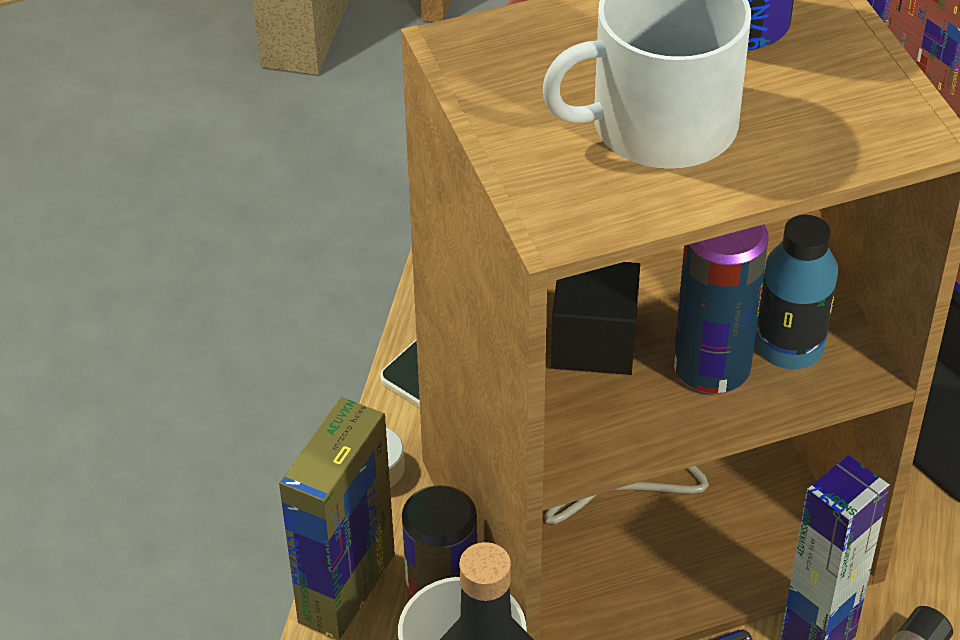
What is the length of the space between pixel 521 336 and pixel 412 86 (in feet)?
0.67

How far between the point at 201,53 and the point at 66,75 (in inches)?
7.90

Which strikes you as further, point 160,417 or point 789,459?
point 160,417

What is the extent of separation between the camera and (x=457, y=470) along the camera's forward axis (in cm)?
149.8

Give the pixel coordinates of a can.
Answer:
(719, 309)

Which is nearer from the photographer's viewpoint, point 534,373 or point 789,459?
point 534,373

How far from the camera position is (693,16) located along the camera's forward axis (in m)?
1.23

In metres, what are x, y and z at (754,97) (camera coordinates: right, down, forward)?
(0.170, -0.138, 1.250)

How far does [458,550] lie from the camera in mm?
1417

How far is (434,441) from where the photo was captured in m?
1.55

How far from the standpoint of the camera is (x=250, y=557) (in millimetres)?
2379

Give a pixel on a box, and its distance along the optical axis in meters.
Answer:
(338, 517), 1.419 meters

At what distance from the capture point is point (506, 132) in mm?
1231

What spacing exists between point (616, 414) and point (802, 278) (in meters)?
0.15

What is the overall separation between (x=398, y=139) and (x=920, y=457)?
1.40m

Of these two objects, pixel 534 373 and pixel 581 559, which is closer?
pixel 534 373

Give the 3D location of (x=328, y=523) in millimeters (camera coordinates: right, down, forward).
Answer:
(-106, 142, 1404)

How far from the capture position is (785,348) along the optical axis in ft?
4.50

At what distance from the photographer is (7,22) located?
120.46 inches
